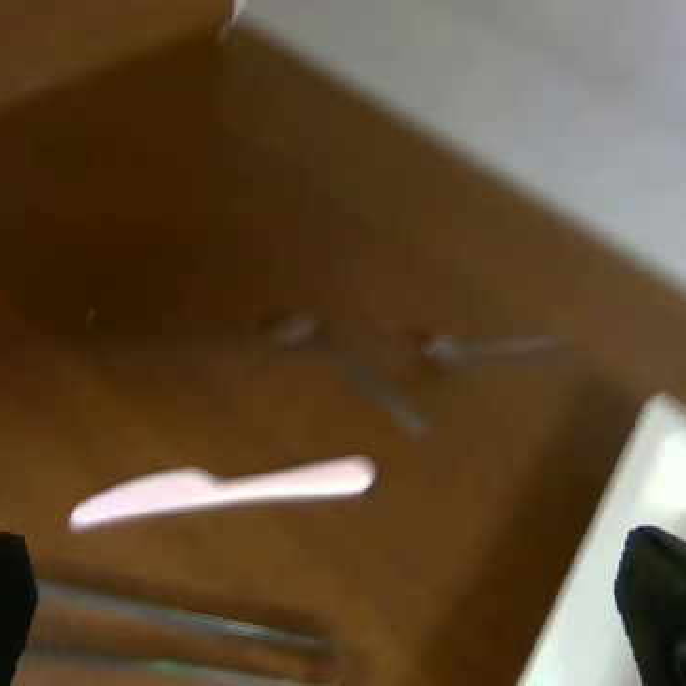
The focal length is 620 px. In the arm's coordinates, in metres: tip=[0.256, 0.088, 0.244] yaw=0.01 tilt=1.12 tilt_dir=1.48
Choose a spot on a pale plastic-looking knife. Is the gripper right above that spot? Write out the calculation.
Pale plastic-looking knife: pixel (227, 490)
Going straight down, the gripper lands: below the image
Offset right in the image ≈ -0.012 m
Offset up in the image ≈ 0.123 m
Image right, in the arm's axes = (cos(yaw), sin(yaw)) = (cos(0.01), sin(0.01)) = (1.000, 0.010)
Image up, in the arm's axes = (-sin(yaw), cos(yaw)) = (-0.010, 1.000)
Move = offset right * image right + offset up * image up = -0.012 * (1.000, 0.010) + 0.123 * (-0.010, 1.000) = (-0.013, 0.123) m
Target = tip + move = (0.256, 0.088) + (-0.013, 0.123) = (0.243, 0.211) m
Length of the move = sqrt((-0.013)^2 + 0.123^2) = 0.124 m
Lined up (within 0.02 m)? 0.124 >= 0.02, so no
